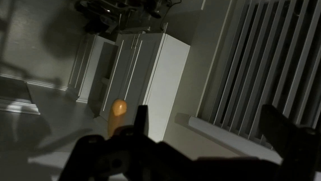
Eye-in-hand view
### Which has the larger depth value, the spot at pixel (211, 87) or the spot at pixel (45, 42)?
the spot at pixel (45, 42)

### The spot at pixel (8, 75) is how far from the camera?
around 3.14 m

### what depth is the spot at pixel (71, 131) at
around 1.89 m

### i need the depth for the spot at pixel (17, 38)
around 3.11 m

### please estimate depth for the spot at pixel (43, 52)
around 3.33 m

